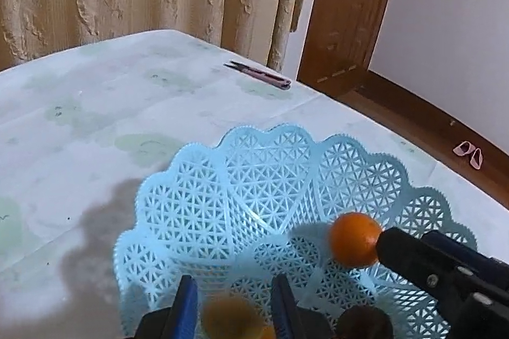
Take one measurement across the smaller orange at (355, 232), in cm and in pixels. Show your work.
Physical span ≈ 3.6 cm
Edge pixels: (350, 268), (358, 212)
Span in the image = sqrt((358 - 350)^2 + (268 - 212)^2) = 57 px
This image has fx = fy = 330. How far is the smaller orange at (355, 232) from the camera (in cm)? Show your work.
Depth = focal length * physical span / span in the image = 330 * 3.6 / 57 = 20.8 cm
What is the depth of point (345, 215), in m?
0.208
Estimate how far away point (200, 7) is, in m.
0.762
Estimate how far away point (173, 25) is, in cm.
74.3
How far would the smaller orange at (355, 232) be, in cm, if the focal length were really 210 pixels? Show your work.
Depth = focal length * physical span / span in the image = 210 * 3.6 / 57 = 13.3 cm
